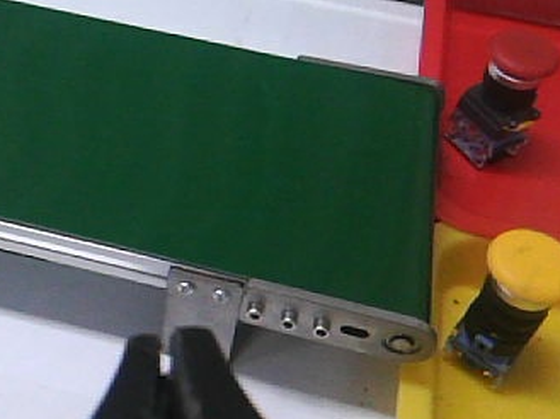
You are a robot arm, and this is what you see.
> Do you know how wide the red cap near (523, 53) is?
3.6 centimetres
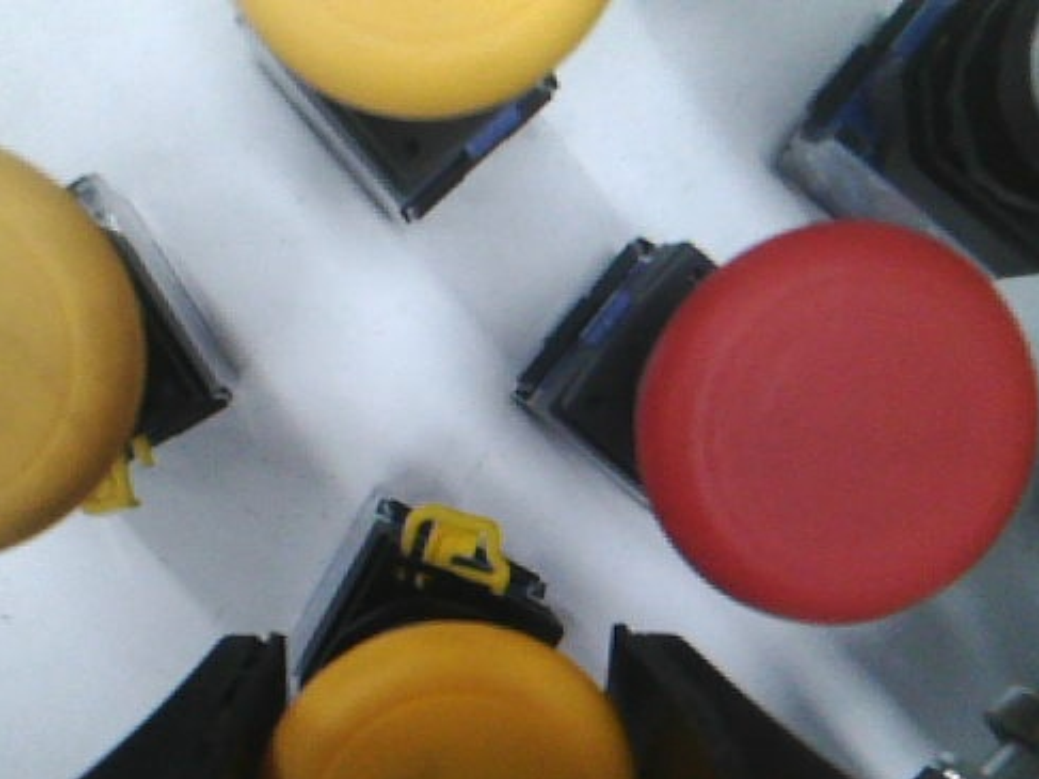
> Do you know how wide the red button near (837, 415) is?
3.8 centimetres
